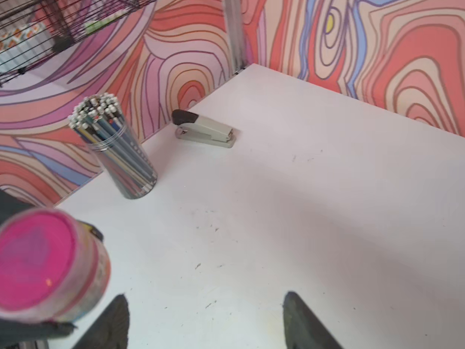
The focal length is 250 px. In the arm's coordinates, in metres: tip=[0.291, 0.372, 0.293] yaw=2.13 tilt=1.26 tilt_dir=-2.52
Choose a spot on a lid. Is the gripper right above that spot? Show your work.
Lid: pixel (27, 262)
Going straight down, the gripper lands: below the image
Offset right in the image ~ -0.051 m
Offset up in the image ~ 0.004 m
Image right, in the arm's axes = (cos(yaw), sin(yaw)) = (cos(2.13), sin(2.13)) = (-0.531, 0.848)
Image up, in the arm's axes = (-sin(yaw), cos(yaw)) = (-0.848, -0.531)
Move = offset right * image right + offset up * image up = -0.051 * (-0.531, 0.848) + 0.004 * (-0.848, -0.531) = (0.024, -0.045) m
New position = tip + move = (0.291, 0.372) + (0.024, -0.045) = (0.315, 0.327) m
Distance to move = sqrt(0.024**2 + (-0.045)**2) = 0.051 m
Lined up (within 0.02 m)? 0.051 >= 0.02, so no
